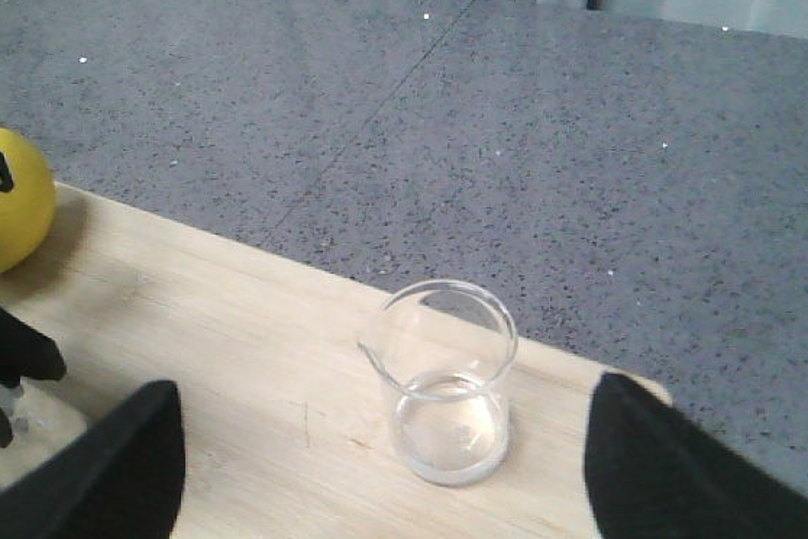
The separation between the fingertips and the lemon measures 28.1cm.
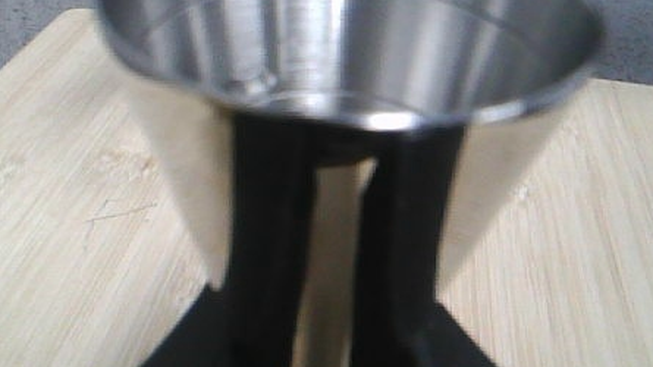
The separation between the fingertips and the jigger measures 4.4cm.
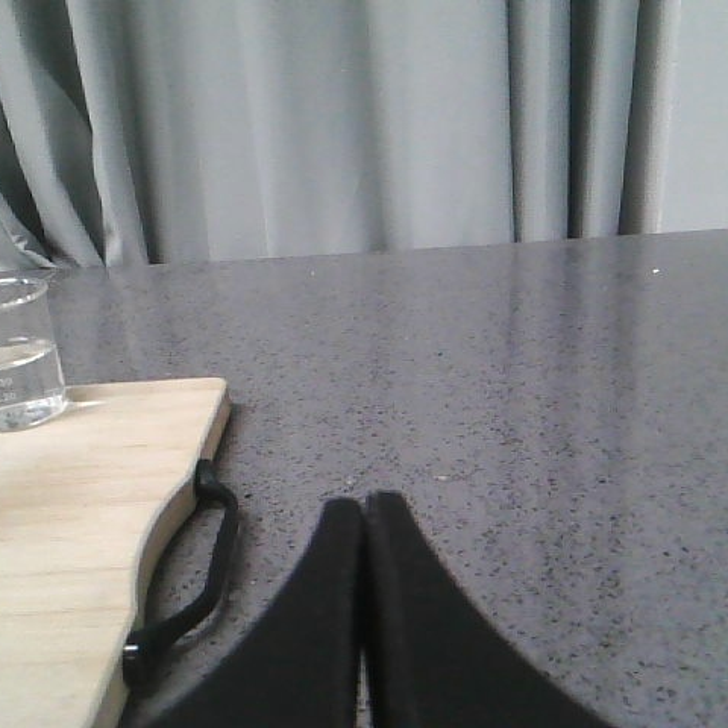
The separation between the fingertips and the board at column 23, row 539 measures 19.5cm.
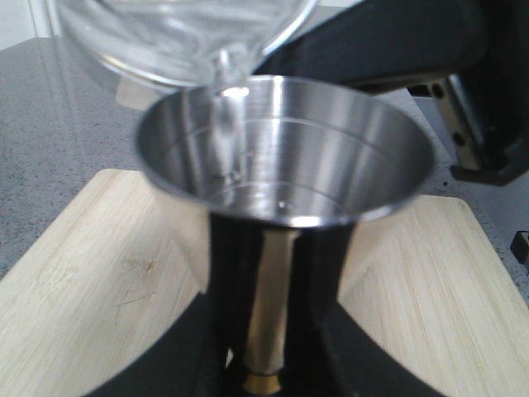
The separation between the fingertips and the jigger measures 5.1cm.
